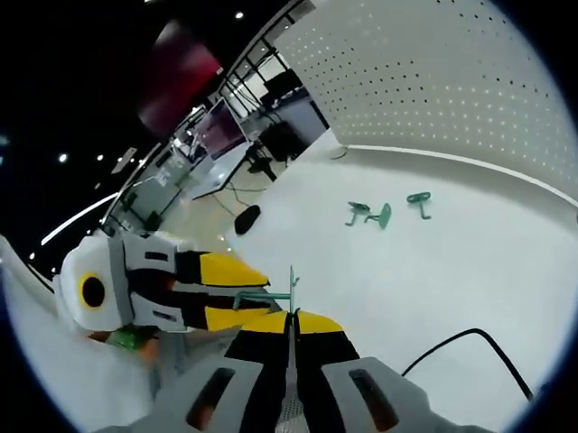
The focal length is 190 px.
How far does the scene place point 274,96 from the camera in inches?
93.82

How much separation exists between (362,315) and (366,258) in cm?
8.9

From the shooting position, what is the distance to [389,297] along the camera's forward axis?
0.703ft

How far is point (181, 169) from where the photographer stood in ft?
16.837

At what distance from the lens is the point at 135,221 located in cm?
454.4

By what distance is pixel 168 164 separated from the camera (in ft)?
16.237

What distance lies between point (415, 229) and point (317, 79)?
15.52 inches

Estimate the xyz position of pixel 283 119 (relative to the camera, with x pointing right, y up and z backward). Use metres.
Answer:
(-0.126, 1.409, -2.321)

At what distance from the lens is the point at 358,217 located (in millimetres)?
334

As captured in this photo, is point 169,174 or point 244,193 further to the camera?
point 169,174

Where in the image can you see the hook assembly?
[292,292]

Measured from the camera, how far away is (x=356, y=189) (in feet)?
1.264

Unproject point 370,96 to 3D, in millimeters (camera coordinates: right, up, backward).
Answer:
(164, 266, -310)

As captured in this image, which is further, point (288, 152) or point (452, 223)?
point (288, 152)

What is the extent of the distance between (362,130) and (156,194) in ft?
20.792

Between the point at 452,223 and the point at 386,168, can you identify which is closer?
the point at 452,223

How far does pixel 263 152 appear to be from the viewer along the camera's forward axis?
384.6 centimetres

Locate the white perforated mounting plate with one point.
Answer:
[452,90]
